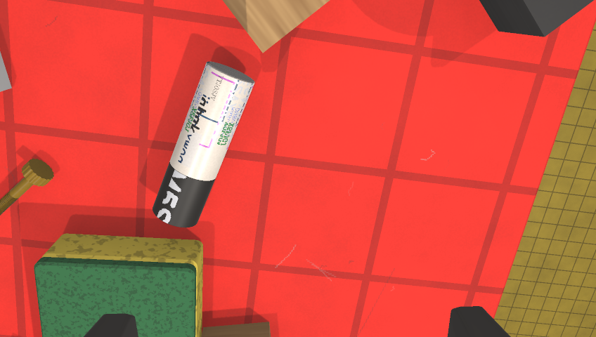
Input: How far back from the lens is the spot at pixel <175, 297> (centimetres)?
Output: 20.3 cm.
Input: The bolt at <32, 175> is how far from the camera (centimetres)?
Output: 19.9 cm.
Input: what depth is the spot at pixel <391, 157> at
(in centimetres)
Output: 21.6 cm.
Input: Need depth of the spot at pixel <302, 288> from the camera. (in centimetres)
Output: 23.8 cm.
Input: Which is nearer in depth, the spot at pixel <10, 110> or the spot at pixel <392, 290>?
Output: The spot at pixel <10, 110>.
Input: How far away does the spot at pixel <556, 133> sit from the point where this was shot (centimetres)?
Output: 21.6 cm.
Input: Estimate the camera's range to the spot at pixel <241, 268>. (in centimetres)
Output: 23.2 cm.
